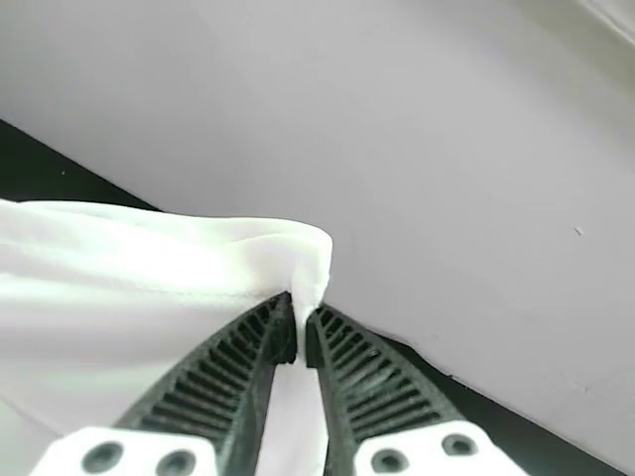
What's the depth to the surface at (448, 76)? Roughly is fine. 271 mm.
I need to know which of the surface at (219, 151) and the surface at (531, 412) is farther from the camera. The surface at (531, 412).
Depth-wise, the surface at (409, 413) or the surface at (332, 20): which comes first? The surface at (409, 413).
What is the distance between the camera and the surface at (404, 173)? Roughly is fine. 292 mm.
